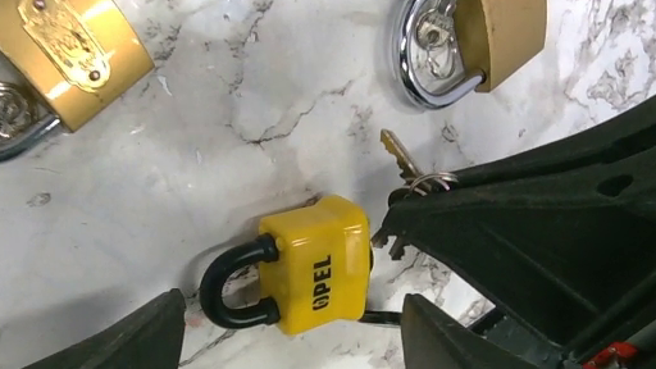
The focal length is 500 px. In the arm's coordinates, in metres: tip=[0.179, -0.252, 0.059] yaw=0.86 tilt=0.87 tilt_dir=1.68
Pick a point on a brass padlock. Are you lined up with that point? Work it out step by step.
Brass padlock: at (50, 18)
Going straight down, the gripper lands at: (235, 277)
Offset right in the picture ~ -0.049 m
Offset up in the picture ~ 0.080 m
Picture right, in the arm's axes = (cos(yaw), sin(yaw)) = (cos(0.86), sin(0.86)) = (0.652, 0.758)
Picture up, in the arm's axes = (-sin(yaw), cos(yaw)) = (-0.758, 0.652)
Move = offset right * picture right + offset up * picture up = -0.049 * (0.652, 0.758) + 0.080 * (-0.758, 0.652) = (-0.093, 0.015) m
Goal = tip + move = (0.179, -0.252) + (-0.093, 0.015) = (0.086, -0.237) m
Distance to move = sqrt((-0.093)**2 + 0.015**2) = 0.094 m
Lined up (within 0.02 m)? 0.094 >= 0.02, so no
